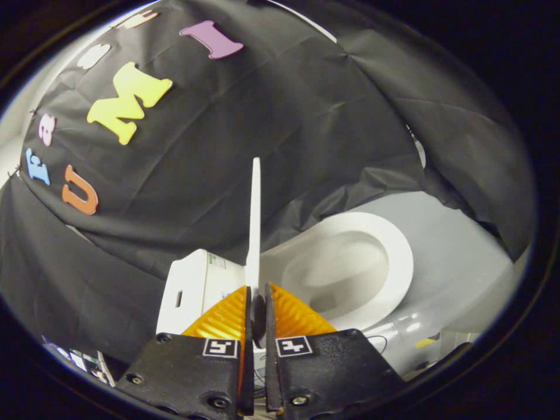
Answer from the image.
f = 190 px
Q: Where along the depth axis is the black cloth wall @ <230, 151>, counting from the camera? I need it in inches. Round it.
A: In this image, the depth of the black cloth wall @ <230, 151> is roughly 33 in.
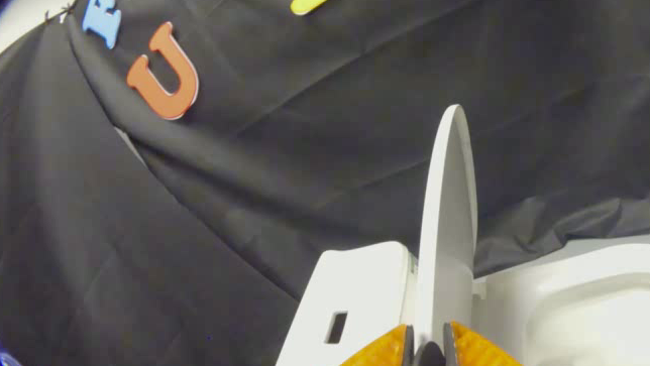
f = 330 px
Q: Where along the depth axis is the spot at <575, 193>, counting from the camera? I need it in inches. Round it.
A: In this image, the depth of the spot at <575, 193> is roughly 34 in.
